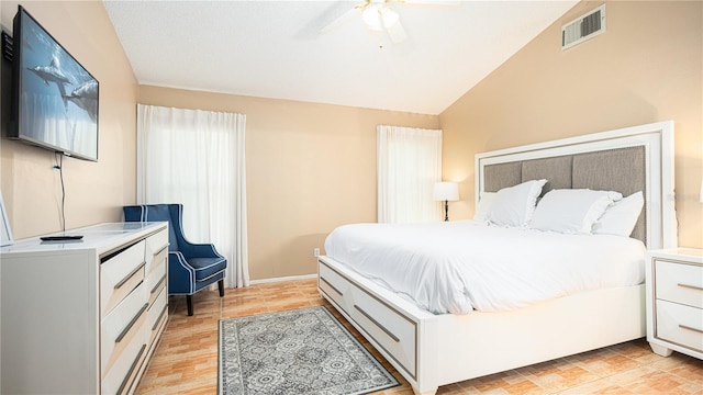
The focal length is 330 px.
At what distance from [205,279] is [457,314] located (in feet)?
7.87

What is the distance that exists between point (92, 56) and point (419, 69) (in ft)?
10.1

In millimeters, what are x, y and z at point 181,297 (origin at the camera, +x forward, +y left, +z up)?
(3504, 1821, -1078)

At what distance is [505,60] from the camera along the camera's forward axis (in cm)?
387

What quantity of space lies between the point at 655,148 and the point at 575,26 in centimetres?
144

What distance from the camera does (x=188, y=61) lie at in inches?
131

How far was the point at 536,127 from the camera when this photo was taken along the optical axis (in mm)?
3533

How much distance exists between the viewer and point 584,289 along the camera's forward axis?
208 centimetres

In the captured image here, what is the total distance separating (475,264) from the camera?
1.76 metres

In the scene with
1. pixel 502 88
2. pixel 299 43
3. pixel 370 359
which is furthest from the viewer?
pixel 502 88

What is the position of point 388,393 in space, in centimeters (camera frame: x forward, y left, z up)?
(179, -20, -108)

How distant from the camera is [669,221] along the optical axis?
2371 mm

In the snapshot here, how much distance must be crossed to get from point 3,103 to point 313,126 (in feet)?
10.5

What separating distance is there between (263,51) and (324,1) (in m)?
0.90

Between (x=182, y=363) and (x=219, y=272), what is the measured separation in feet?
4.14

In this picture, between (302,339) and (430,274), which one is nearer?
(430,274)

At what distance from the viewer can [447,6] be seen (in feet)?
7.61

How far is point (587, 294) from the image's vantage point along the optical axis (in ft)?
6.88

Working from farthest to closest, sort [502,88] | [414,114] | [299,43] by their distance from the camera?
[414,114] > [502,88] > [299,43]

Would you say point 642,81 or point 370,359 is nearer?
point 370,359

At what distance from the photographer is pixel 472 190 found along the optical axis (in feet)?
14.6

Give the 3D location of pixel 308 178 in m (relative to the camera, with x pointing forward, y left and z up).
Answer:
(4.32, 0.57, 0.25)

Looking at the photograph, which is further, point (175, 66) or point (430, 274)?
point (175, 66)
